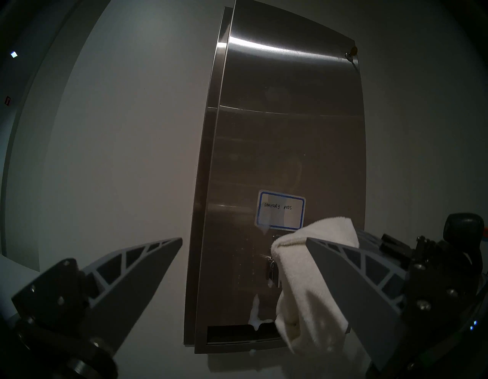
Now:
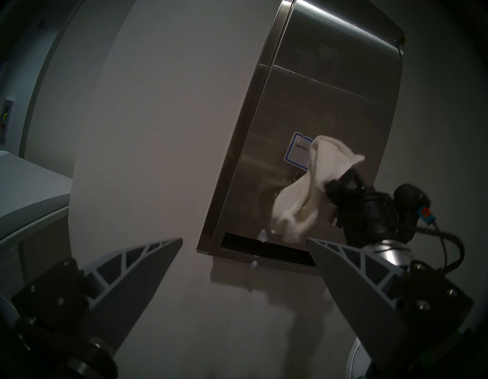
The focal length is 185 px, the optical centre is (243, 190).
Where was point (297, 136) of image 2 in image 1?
[264, 194]
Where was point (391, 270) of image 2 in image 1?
on the gripper
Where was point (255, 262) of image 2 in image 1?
[253, 350]
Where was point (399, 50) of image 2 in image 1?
[352, 61]
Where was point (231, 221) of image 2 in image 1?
[210, 313]
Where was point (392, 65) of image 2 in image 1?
[348, 80]
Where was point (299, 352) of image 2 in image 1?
out of view
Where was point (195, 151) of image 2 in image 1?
[156, 232]
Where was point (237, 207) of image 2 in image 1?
[213, 295]
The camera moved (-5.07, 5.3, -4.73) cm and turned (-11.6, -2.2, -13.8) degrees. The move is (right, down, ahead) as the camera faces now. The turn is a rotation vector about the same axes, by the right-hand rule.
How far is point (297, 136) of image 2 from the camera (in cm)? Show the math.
In image 1: (264, 194)
Lens distortion: small
Without the rotation = (264, 194) rotated by (11.6, 2.2, 13.8) degrees = (274, 162)
Parallax in y = 162 - 136 = 26 px
Pixels from centre = 162 - 190 = -28 px
Depth = (focal length × move down - pixels from centre × move ahead) / parallax = (185 × 5.3 - (-28) × (-4.73)) / 26 = (980.5 - 132.44) / 26 = 848.06 / 26 = 32.6 cm
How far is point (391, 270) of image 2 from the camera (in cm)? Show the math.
In image 1: it moves with the camera, so can't triangulate
Depth by eye ≈ 6.3 cm
